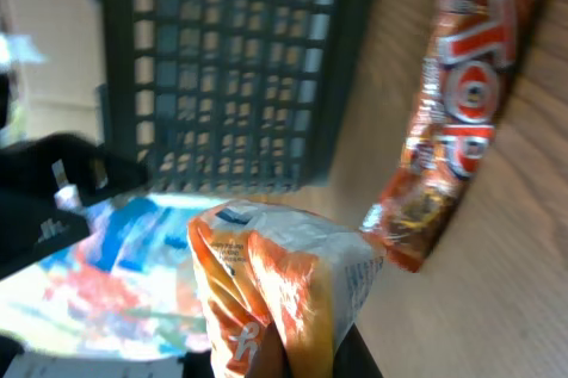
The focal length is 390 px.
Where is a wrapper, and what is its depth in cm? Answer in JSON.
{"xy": [481, 25], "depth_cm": 17.0}
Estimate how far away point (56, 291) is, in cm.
113.5
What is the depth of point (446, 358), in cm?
22.0
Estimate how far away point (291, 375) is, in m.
0.07
